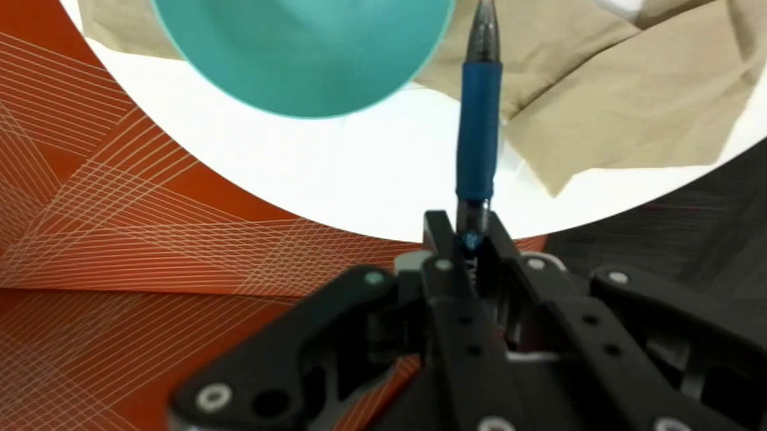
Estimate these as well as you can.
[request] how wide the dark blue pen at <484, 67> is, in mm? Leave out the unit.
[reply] 11
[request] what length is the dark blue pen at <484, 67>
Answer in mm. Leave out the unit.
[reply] 74
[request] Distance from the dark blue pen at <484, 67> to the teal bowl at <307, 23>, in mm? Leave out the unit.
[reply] 235
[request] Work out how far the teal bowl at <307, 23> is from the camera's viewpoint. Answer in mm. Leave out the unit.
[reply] 344
